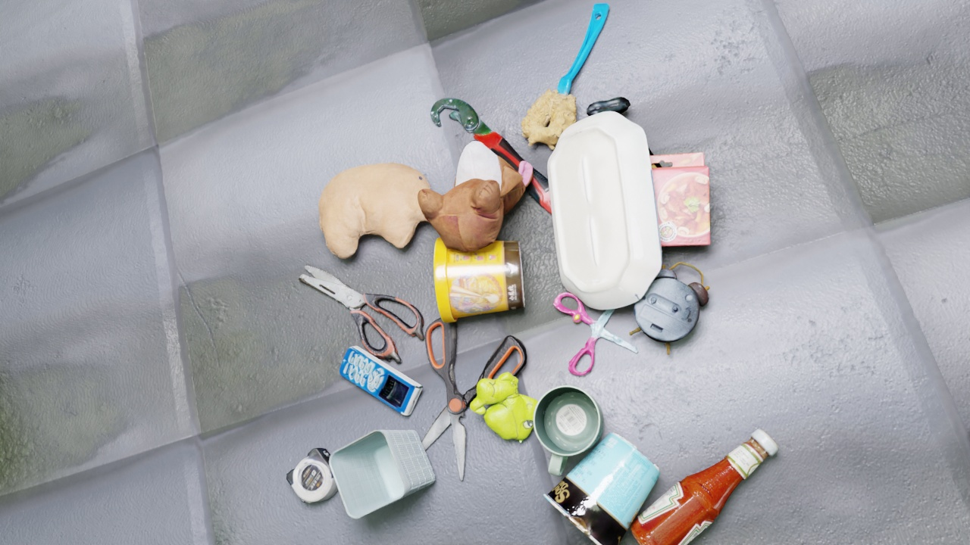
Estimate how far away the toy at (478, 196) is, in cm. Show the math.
Edge pixels: (441, 238), (517, 164)
Actual size across the view: about 14.4 cm
Apparent size = sqrt((517 - 441)^2 + (238 - 164)^2) = 106 px
Focal length: about 700 px
Depth = focal length * actual size / apparent size = 700 * 14.4 / 106 = 95.1 cm
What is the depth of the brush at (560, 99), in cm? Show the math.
Edge pixels: (609, 11), (527, 142)
Actual size across the view: about 22.9 cm
Apparent size = sqrt((609 - 527)^2 + (142 - 11)^2) = 155 px
Depth = focal length * actual size / apparent size = 700 * 22.9 / 155 = 103.4 cm
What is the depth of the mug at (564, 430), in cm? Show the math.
Edge pixels: (559, 386), (559, 476)
Actual size across the view: about 11.4 cm
Apparent size = 476 - 386 = 90 px
Depth = focal length * actual size / apparent size = 700 * 11.4 / 90 = 88.7 cm
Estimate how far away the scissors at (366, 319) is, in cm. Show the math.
Edge pixels: (299, 277), (423, 339)
Actual size across the view: about 20.7 cm
Apparent size = sqrt((423 - 299)^2 + (339 - 277)^2) = 139 px
Depth = focal length * actual size / apparent size = 700 * 20.7 / 139 = 104.2 cm
